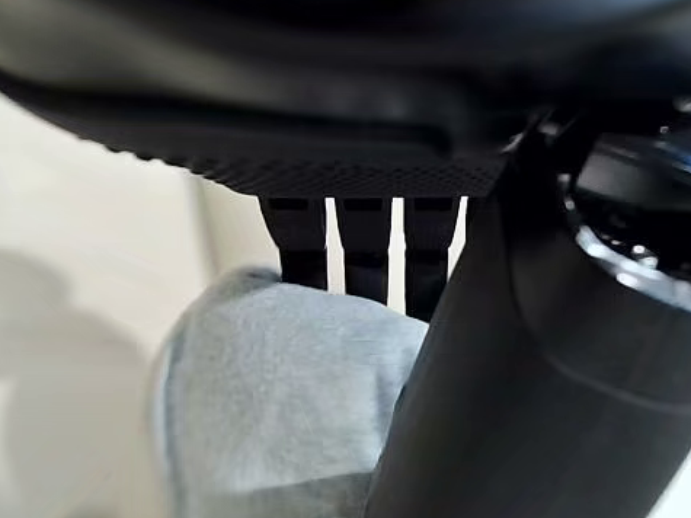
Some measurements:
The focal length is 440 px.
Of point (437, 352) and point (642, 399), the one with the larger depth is point (437, 352).
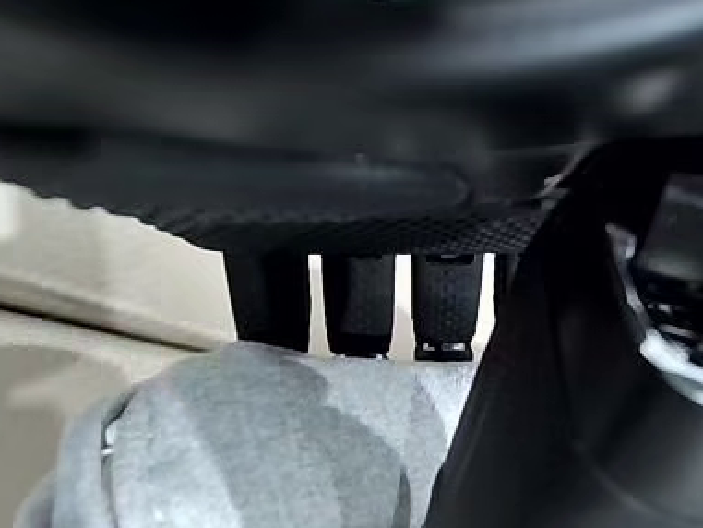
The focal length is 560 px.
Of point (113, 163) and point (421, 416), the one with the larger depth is point (421, 416).
